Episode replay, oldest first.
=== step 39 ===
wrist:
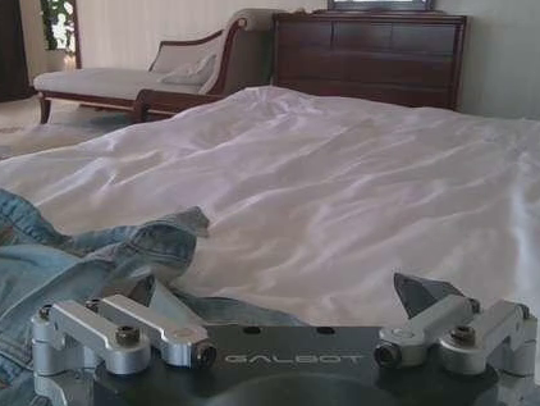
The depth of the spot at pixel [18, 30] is 182.1 inches.
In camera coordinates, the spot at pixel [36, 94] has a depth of 194.9 inches.
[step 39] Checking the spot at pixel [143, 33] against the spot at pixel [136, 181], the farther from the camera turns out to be the spot at pixel [143, 33].
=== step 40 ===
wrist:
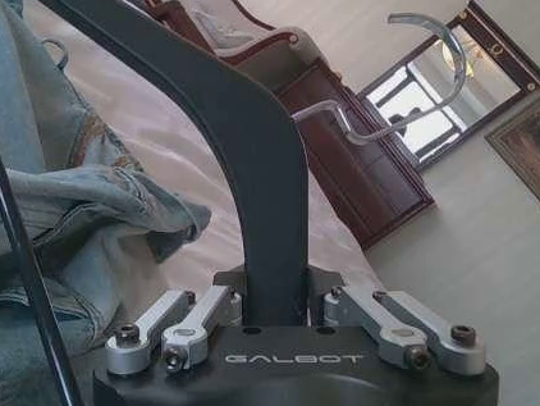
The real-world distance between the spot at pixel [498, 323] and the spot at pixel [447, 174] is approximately 38.4 inches.
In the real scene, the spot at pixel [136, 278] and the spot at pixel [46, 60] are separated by 9.4 inches, point to point.
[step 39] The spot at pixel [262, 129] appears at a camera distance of 46.2 inches.
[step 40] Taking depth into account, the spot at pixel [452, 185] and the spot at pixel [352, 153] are 30.2 inches apart.
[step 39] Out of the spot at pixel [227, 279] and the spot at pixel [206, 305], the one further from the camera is the spot at pixel [227, 279].
